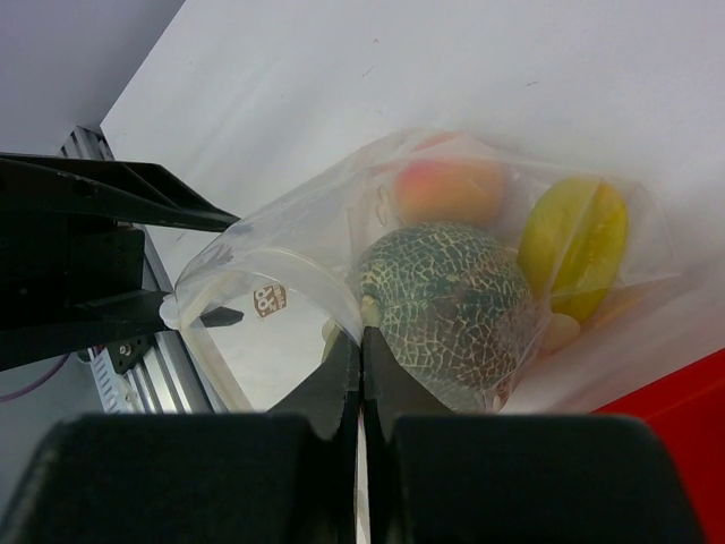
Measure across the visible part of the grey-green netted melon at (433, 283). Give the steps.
Actual span ≈ 10.3 cm
Opposite edges: (390, 232), (509, 375)
Span in the image = √((509 − 390)² + (375 − 232)²) = 186 px
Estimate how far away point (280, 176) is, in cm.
45.1
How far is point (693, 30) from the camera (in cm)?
28.8
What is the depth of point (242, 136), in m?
0.49
